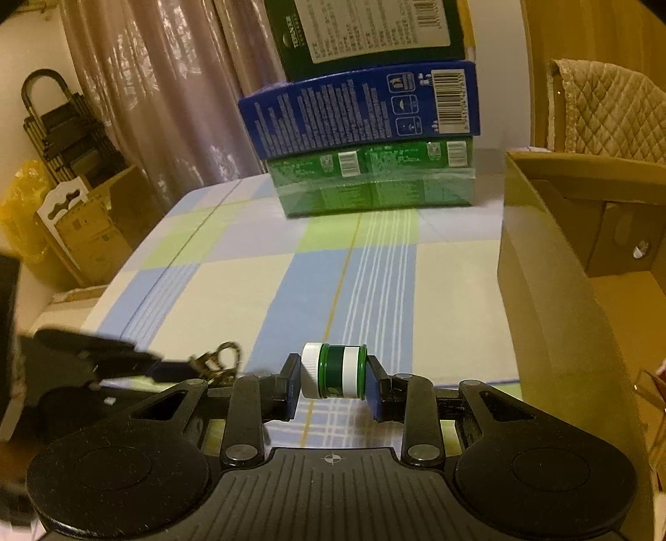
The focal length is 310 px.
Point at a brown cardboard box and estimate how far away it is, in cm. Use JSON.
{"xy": [586, 307], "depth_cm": 9.3}
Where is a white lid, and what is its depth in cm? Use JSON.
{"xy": [311, 350], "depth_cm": 13.5}
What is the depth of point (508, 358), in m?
0.214
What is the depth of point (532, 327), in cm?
16.8
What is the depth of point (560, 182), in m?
0.185
